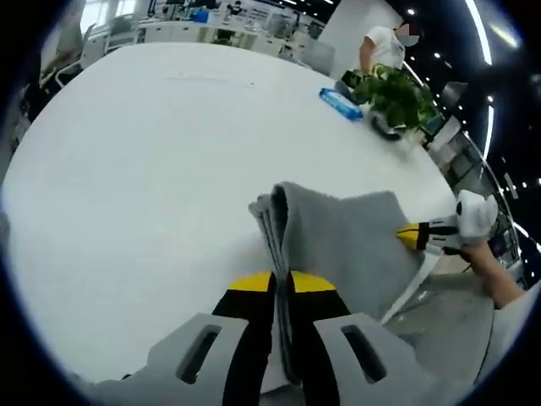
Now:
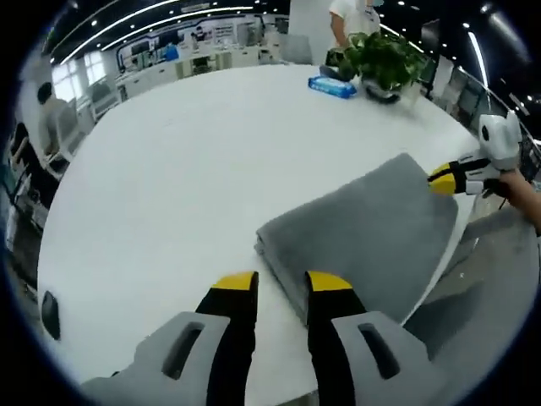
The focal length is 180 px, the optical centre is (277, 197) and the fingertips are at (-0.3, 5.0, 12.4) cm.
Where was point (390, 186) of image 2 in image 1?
[369, 218]
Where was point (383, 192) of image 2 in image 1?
[361, 222]
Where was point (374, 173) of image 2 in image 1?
[358, 201]
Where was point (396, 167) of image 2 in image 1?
[379, 202]
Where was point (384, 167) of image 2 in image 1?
[368, 198]
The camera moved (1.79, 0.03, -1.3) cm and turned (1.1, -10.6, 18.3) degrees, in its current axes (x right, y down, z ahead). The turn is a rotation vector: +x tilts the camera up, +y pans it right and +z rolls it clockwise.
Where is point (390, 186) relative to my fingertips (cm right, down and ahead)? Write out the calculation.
In image 1: (369, 218)
Lens distortion: too large to triangulate
Depth by eye: about 22.9 cm
Right of the camera: about 16.8 cm
Down from the camera: about -1.6 cm
From the fingertips = (right, down, depth) - fingertips = (16.8, -1.6, 22.9) - (-0.3, 5.0, 12.4) = (17.1, -6.6, 10.5) cm
If I closed now, would that point be between the fingertips? no
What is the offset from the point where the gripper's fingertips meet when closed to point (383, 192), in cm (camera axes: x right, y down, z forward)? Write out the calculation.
In image 1: (361, 222)
Lens distortion: too large to triangulate
Depth by eye: about 22.1 cm
Right of the camera: about 14.9 cm
Down from the camera: about -0.7 cm
From the fingertips = (right, down, depth) - fingertips = (14.9, -0.7, 22.1) - (-0.3, 5.0, 12.4) = (15.2, -5.7, 9.7) cm
If I closed now, would that point be between the fingertips? no
